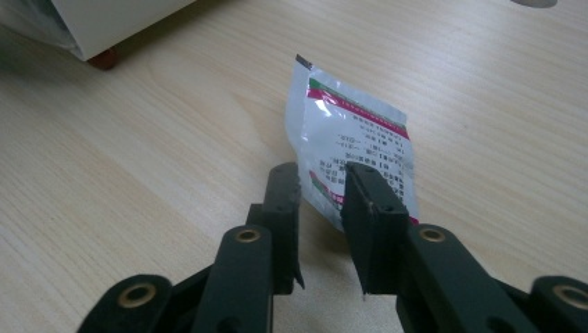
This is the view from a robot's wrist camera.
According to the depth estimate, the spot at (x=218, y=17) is 8 inches from the camera.
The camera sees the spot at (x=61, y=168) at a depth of 5 inches.
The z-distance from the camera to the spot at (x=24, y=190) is 5 inches.
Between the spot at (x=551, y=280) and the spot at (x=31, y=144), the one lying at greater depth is the spot at (x=31, y=144).
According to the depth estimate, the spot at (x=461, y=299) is 2 inches from the camera.
